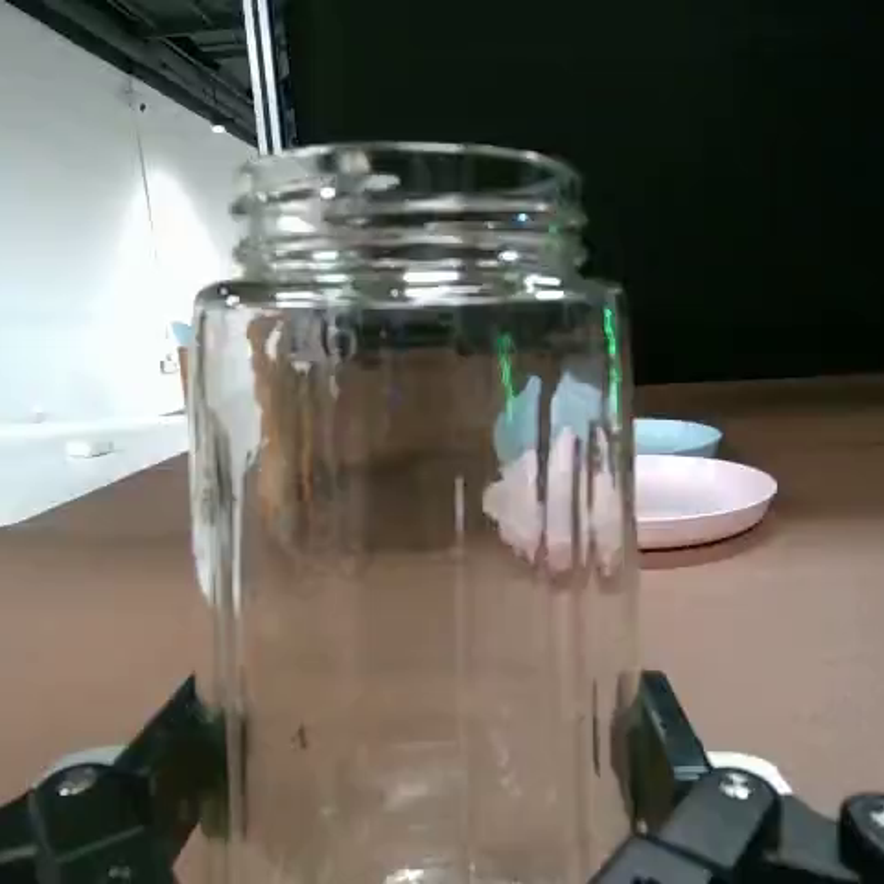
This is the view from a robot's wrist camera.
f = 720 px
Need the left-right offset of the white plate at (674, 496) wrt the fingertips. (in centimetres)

Right: 14.7 centimeters

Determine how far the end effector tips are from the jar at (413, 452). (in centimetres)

Around 7.0 centimeters

